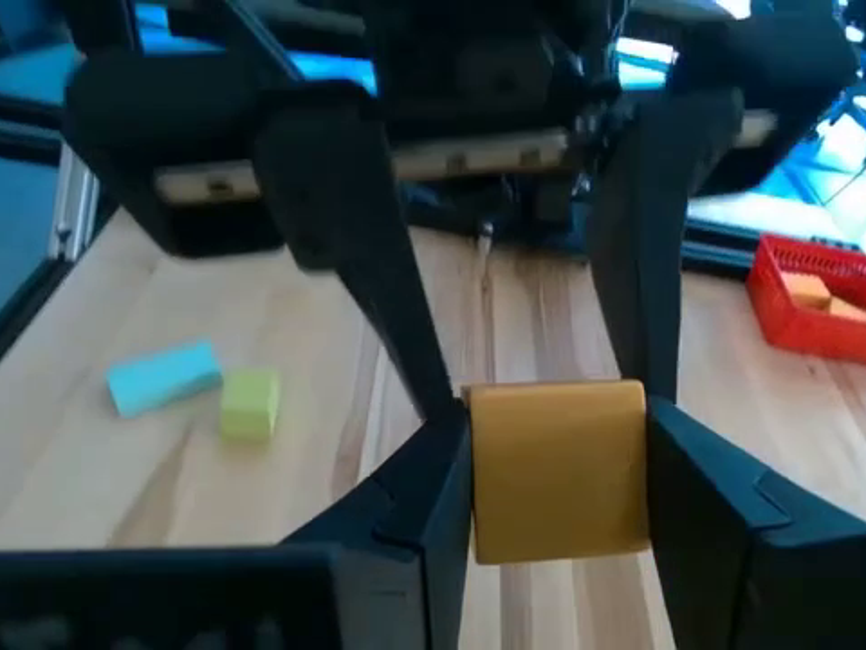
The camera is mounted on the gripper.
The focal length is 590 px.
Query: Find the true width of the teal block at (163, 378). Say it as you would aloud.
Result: thirty millimetres
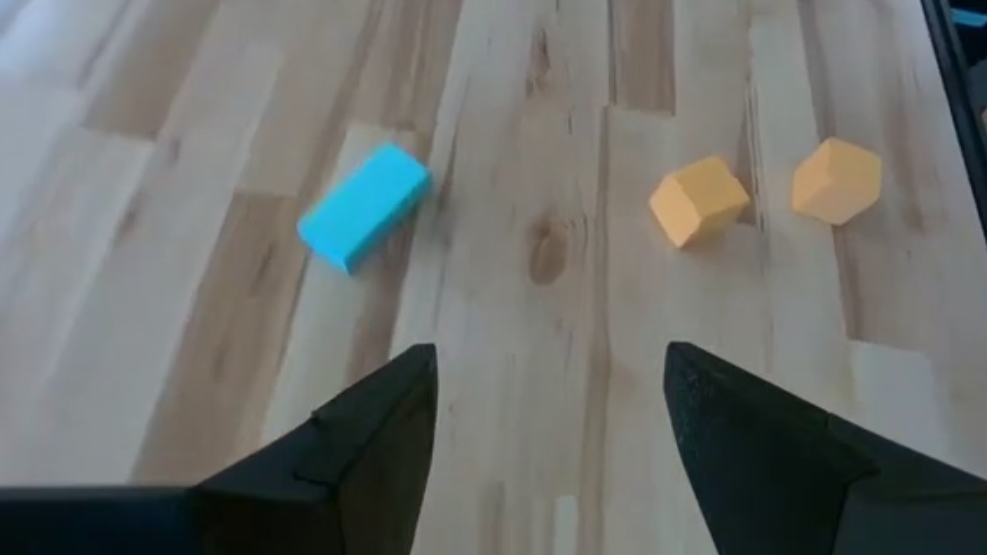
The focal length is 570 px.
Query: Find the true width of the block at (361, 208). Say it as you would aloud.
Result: thirty millimetres
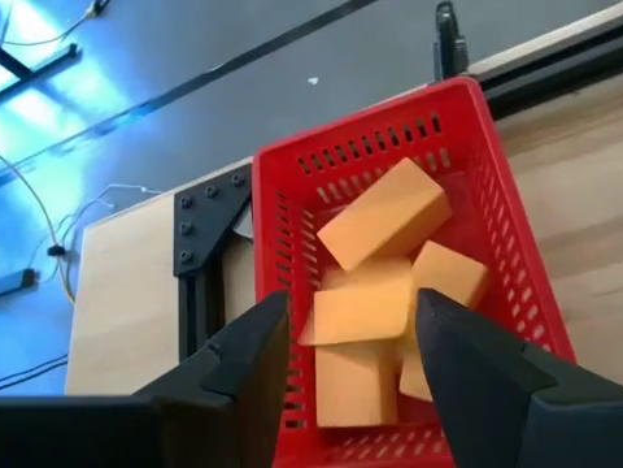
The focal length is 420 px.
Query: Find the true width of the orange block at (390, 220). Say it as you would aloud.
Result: thirty-seven millimetres
